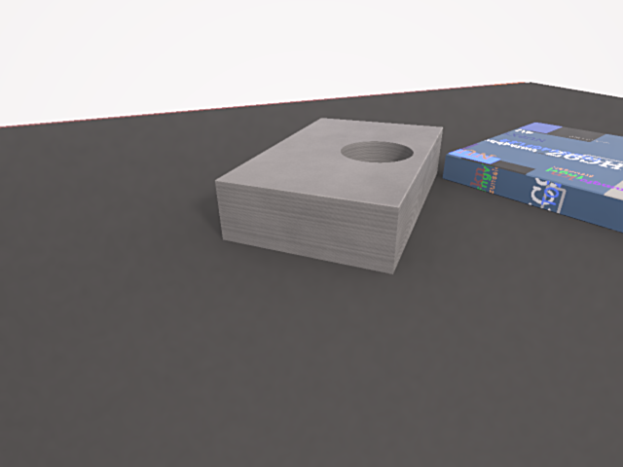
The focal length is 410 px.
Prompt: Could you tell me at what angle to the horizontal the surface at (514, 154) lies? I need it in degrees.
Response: 0

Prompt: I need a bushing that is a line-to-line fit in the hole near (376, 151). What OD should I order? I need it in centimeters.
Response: 5

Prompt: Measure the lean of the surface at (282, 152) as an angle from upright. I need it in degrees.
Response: 90

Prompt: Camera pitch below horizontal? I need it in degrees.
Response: 28

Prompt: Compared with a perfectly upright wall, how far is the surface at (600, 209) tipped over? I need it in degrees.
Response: 0

